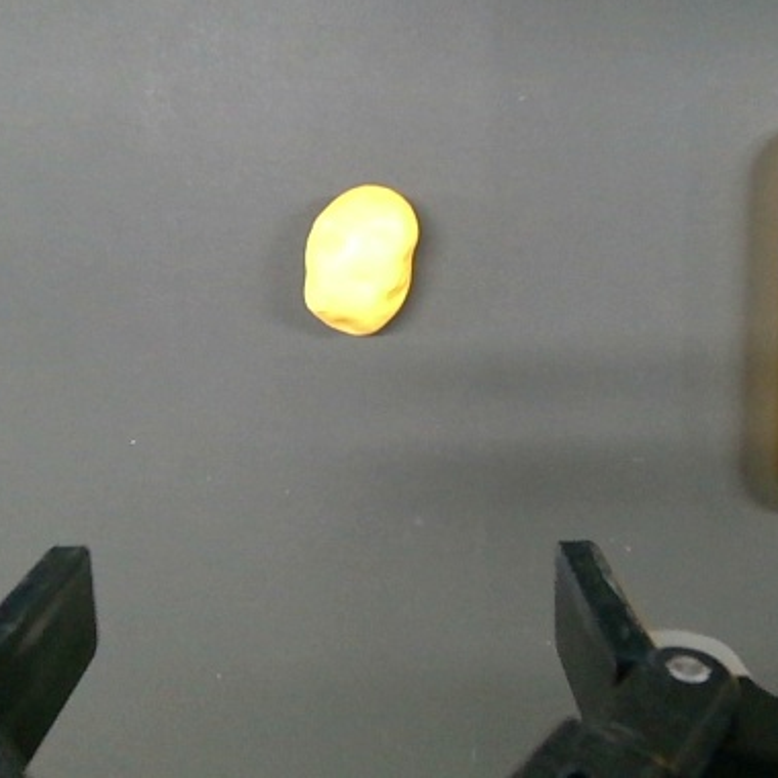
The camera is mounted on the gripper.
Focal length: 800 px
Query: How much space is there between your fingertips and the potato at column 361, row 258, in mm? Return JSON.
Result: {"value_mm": 316}
